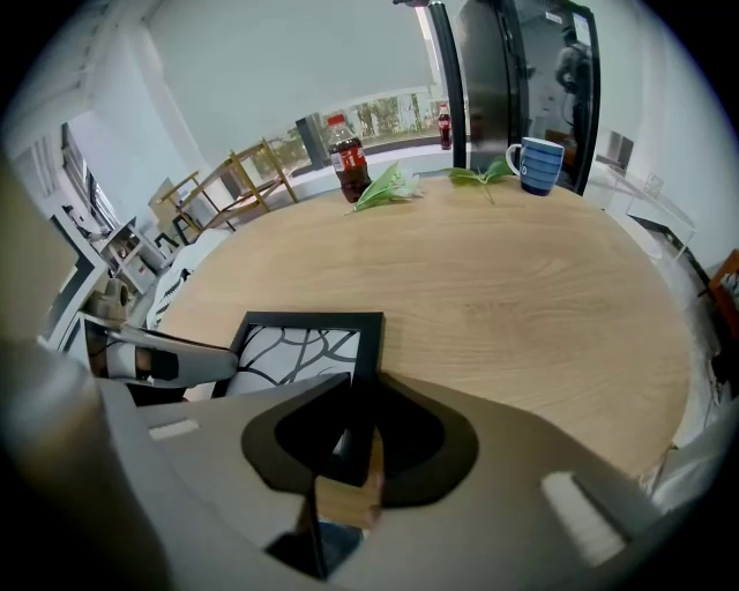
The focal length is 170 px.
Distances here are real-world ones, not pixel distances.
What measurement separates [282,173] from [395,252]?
0.896 metres

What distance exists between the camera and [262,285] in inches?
8.67

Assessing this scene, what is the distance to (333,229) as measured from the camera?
0.876ft

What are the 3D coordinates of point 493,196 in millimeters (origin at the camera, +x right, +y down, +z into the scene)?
(201, -144, 225)

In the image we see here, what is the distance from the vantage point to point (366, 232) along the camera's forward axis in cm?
23.5

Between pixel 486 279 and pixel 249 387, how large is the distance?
0.227m

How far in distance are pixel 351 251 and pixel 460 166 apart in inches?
22.99

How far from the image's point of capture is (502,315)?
4.57 inches

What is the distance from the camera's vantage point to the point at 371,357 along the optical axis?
112mm

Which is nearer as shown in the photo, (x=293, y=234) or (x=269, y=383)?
(x=269, y=383)

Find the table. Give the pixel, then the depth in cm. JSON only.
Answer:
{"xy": [520, 289], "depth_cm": 12.4}

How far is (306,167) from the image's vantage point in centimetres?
105.6

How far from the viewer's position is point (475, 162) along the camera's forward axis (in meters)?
0.650

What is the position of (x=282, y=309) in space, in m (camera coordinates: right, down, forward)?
(-0.094, 0.026, 0.181)

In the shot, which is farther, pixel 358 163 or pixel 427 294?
pixel 358 163

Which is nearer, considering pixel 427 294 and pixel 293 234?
pixel 427 294

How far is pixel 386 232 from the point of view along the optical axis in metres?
0.223

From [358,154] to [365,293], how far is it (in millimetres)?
242
